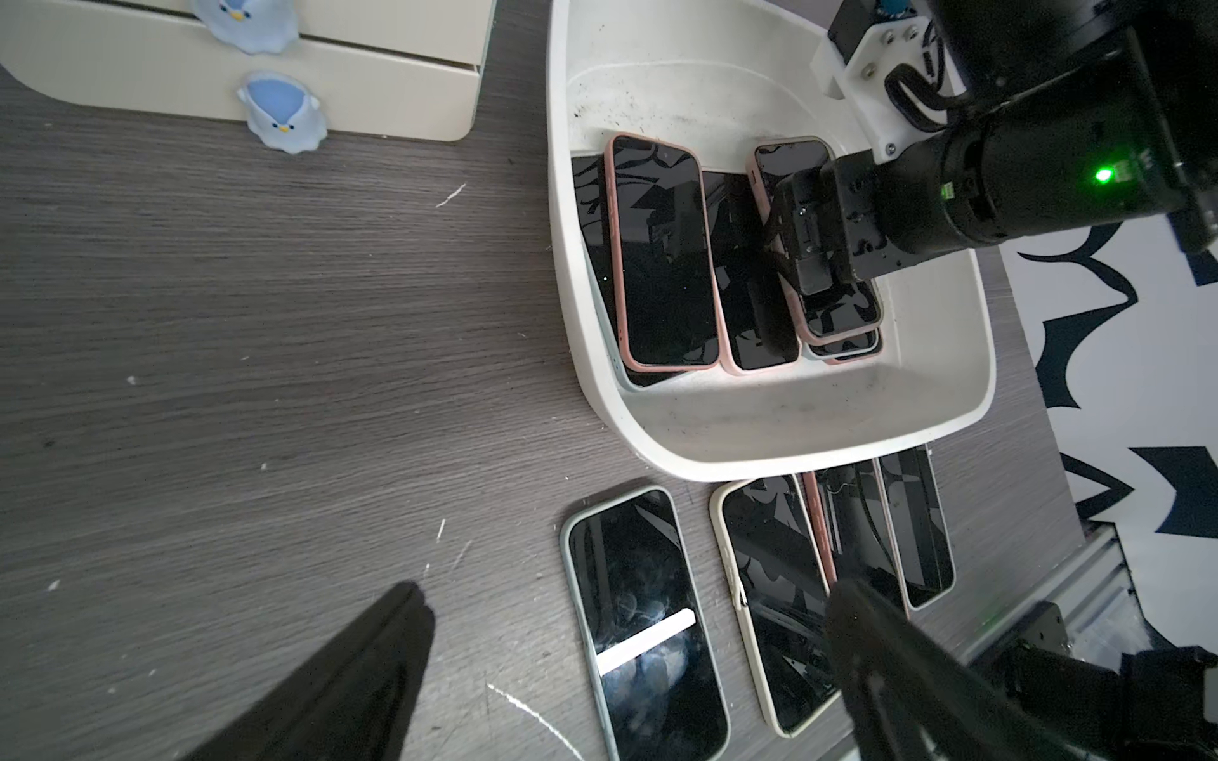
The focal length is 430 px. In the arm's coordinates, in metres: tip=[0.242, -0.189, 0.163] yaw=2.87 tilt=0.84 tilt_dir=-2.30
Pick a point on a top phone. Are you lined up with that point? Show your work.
Top phone: at (791, 157)
Where the gripper would land if it went straight down: (493, 539)
Error right in the picture: about 0.201 m
Error up in the picture: about 0.260 m
Picture right, in the arm's axes = (cos(yaw), sin(yaw)) = (cos(2.87), sin(2.87)) = (-0.963, 0.268)
Picture up, in the arm's axes = (-sin(yaw), cos(yaw)) = (-0.268, -0.963)
Move = error right * picture right + error up * picture up = 0.201 * (-0.963, 0.268) + 0.260 * (-0.268, -0.963) = (-0.263, -0.197) m
New position = tip + move = (0.242, -0.189) + (-0.263, -0.197) = (-0.021, -0.386) m
Distance to move = sqrt((-0.263)^2 + (-0.197)^2) = 0.329 m
Lined up (within 0.02 m)? 0.329 >= 0.02, so no
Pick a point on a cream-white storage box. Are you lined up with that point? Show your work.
Cream-white storage box: at (791, 463)
Where the gripper would land if it went straight down: (493, 539)
Error right in the picture: about 0.132 m
Error up in the picture: about 0.036 m
Picture right, in the arm's axes = (cos(yaw), sin(yaw)) = (cos(2.87), sin(2.87)) = (-0.963, 0.268)
Picture up, in the arm's axes = (-sin(yaw), cos(yaw)) = (-0.268, -0.963)
Move = error right * picture right + error up * picture up = 0.132 * (-0.963, 0.268) + 0.036 * (-0.268, -0.963) = (-0.137, 0.001) m
New position = tip + move = (0.242, -0.189) + (-0.137, 0.001) = (0.105, -0.188) m
Distance to move = sqrt((-0.137)^2 + 0.001^2) = 0.137 m
Lined up (within 0.02 m)? 0.137 >= 0.02, so no
